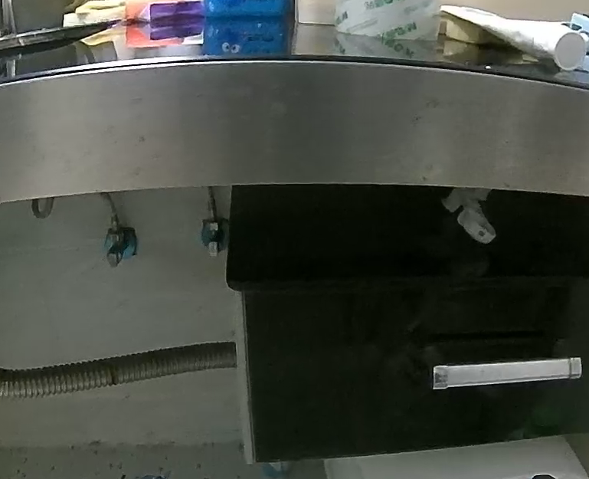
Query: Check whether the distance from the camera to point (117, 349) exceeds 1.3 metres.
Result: no
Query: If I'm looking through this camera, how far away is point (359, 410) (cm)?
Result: ~48.7 centimetres
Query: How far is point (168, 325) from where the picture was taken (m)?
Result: ~0.927 metres
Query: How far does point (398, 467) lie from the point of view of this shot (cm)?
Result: ~66.4 centimetres
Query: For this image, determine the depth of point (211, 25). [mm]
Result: ~496 millimetres
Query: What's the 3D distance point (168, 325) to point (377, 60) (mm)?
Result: ~708 millimetres
